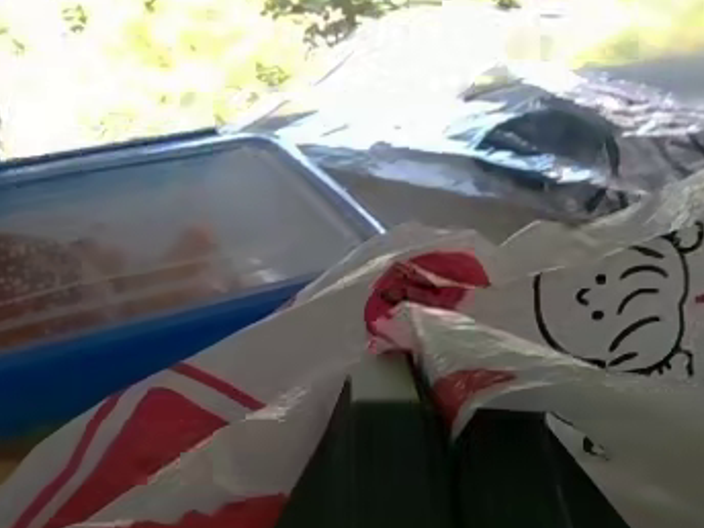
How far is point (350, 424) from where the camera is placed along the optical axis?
0.247 feet

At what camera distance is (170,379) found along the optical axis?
14.0cm

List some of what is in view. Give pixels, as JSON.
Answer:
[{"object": "crumpled clear wrapper", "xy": [631, 138]}, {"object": "blue-lidded food box", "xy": [37, 271]}]

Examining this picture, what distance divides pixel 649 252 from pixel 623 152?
41.8 cm

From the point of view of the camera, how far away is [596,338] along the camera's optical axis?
0.387 ft

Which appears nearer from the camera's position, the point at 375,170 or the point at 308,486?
the point at 308,486

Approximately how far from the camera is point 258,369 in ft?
0.44

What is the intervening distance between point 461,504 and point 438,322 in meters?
0.03

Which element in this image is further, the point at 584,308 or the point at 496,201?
the point at 496,201

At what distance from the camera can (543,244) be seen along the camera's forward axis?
0.428ft

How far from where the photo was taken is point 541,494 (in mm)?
68

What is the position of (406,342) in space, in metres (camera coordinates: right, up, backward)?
(0.006, -0.010, -0.097)

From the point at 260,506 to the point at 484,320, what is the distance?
0.05 meters

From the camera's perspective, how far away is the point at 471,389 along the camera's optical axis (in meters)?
0.08

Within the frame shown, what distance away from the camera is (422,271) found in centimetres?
12.7

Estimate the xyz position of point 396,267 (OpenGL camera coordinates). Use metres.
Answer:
(0.007, -0.001, -0.129)

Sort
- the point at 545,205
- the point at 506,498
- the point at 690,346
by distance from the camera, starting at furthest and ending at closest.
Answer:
the point at 545,205 → the point at 690,346 → the point at 506,498
